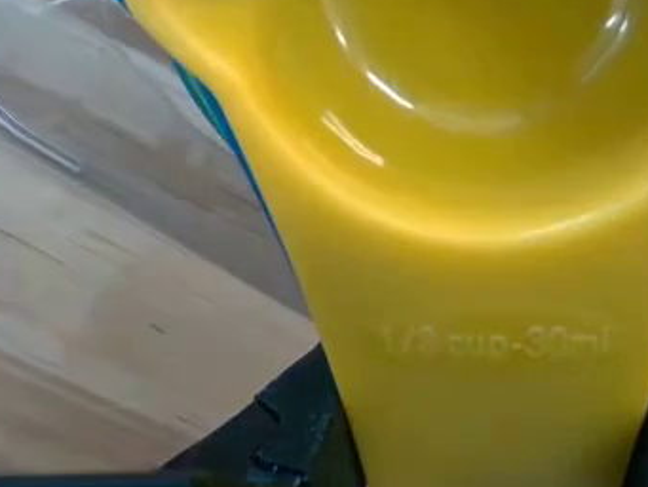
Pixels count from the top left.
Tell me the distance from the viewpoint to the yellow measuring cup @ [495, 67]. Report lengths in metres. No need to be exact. 0.06 m, roughly.
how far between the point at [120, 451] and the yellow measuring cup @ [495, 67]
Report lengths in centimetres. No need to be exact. My estimate is 19 cm.
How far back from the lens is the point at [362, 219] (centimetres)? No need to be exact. Estimated at 6 cm.
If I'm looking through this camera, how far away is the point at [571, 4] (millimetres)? It's 57 mm away.
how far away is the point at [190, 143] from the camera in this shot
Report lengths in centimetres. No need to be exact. 16 cm from the camera.
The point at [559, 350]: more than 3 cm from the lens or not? yes
